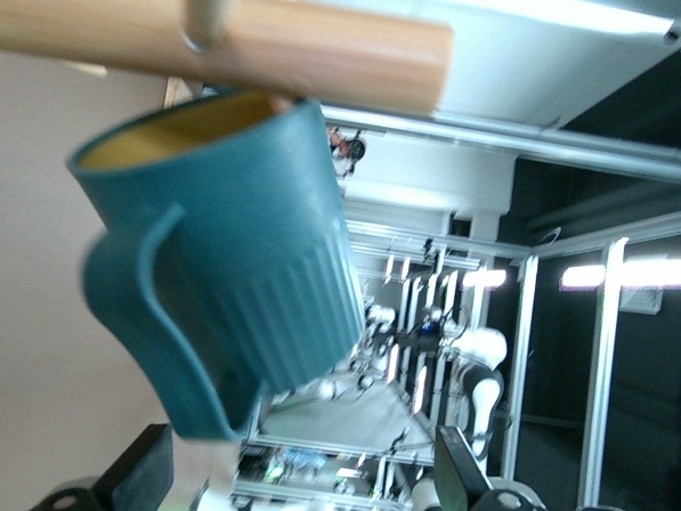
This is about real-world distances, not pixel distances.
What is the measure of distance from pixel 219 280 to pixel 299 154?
41 millimetres

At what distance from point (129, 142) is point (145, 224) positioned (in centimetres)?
4.2

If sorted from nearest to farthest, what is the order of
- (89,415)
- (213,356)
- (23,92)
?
(213,356)
(23,92)
(89,415)

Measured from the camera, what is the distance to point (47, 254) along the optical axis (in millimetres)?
412

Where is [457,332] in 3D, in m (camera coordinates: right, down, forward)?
(0.309, 0.204, 1.167)

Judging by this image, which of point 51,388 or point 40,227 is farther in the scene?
point 51,388

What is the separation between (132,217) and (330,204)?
55mm

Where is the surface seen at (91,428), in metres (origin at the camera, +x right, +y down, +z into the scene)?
(-0.313, 0.218, 0.543)

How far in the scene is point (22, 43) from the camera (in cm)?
11.4

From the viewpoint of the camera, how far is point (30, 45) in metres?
0.114

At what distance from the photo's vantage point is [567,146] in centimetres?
77.5

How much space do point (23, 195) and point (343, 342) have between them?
1.180 ft

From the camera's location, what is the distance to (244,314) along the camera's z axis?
0.127 metres

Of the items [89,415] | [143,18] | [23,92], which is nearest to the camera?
[143,18]

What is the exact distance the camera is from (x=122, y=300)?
0.107 metres

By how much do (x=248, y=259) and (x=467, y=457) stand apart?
0.275 feet

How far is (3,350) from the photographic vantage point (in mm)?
371

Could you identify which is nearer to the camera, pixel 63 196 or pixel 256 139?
pixel 256 139

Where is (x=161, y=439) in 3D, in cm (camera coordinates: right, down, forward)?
(-5.7, 5.8, 13.7)

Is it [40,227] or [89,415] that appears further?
[89,415]

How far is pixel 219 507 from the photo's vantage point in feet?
3.883

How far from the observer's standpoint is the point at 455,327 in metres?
1.166
